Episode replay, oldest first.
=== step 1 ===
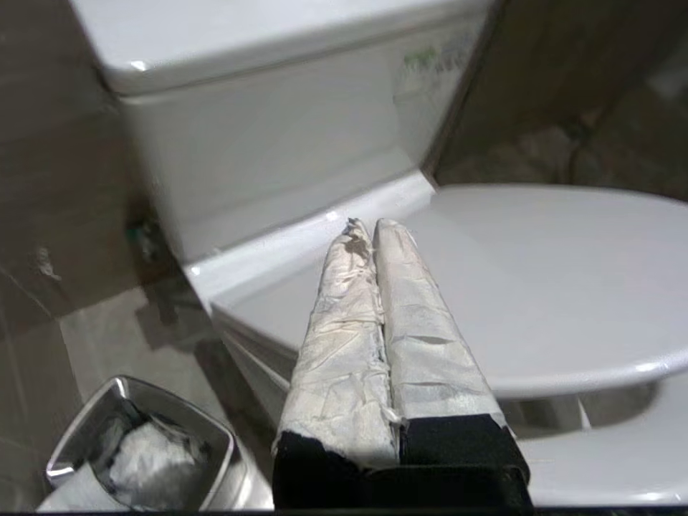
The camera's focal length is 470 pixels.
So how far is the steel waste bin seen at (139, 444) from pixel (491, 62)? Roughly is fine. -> Close to 1032 mm.
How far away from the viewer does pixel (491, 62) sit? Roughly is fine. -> Estimated at 1028 mm.
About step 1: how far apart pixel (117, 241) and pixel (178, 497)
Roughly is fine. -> My estimate is 516 mm.
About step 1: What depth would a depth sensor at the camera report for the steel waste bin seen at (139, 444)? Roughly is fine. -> I'd say 755 mm.
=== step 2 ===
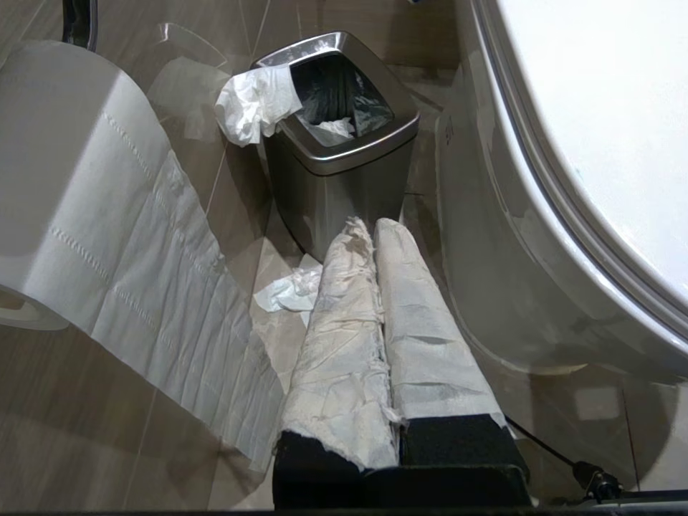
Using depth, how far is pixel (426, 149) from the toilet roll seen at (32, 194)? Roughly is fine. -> The distance is about 887 mm.
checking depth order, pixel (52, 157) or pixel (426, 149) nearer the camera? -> Pixel (52, 157) is the nearer one.
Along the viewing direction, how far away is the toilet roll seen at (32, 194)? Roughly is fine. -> Somewhere near 150 mm.
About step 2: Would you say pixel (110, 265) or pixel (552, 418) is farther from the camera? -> That's pixel (552, 418).
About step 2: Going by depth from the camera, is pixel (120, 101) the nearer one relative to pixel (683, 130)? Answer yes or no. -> Yes.
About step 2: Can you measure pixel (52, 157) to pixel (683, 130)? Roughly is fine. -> The distance is about 438 mm.
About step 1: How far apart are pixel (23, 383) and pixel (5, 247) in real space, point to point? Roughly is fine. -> Around 248 mm, point to point.
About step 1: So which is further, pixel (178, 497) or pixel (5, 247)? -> Pixel (5, 247).
